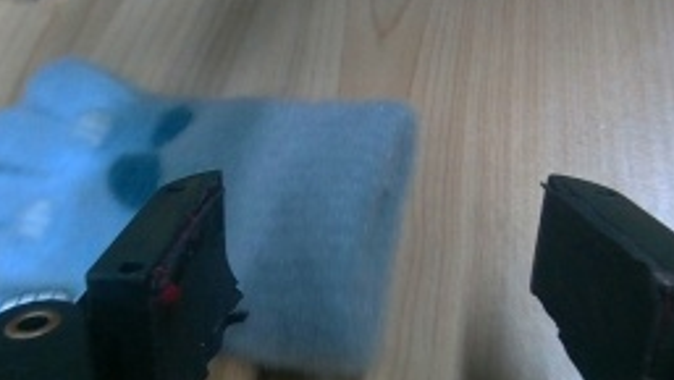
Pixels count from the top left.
Compared with the surface at (17, 14), is the surface at (318, 318) closer to the camera?
yes
Is the surface at (371, 176) or the surface at (633, 339) the nearer one?
the surface at (633, 339)
The surface at (106, 40) farther than the surface at (313, 132) by? I need it in mm.
59mm
Where along the depth axis is the surface at (439, 279), counting from the camera? I need it in mm.
133mm
how far is the surface at (318, 318) from the surface at (313, 132) in real life
I need it in mm.
48mm
